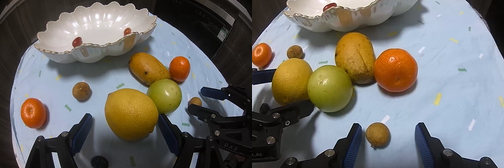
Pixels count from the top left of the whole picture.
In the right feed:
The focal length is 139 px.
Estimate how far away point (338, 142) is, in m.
0.089
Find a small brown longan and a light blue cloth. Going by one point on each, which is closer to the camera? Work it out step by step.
Small brown longan: at (378, 135), depth ≈ 11.3 cm
Light blue cloth: at (464, 104), depth ≈ 14.1 cm
Compare the depths: 11.3 < 14.1
Closer: small brown longan
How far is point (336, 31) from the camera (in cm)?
21.2
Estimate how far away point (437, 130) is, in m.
0.129
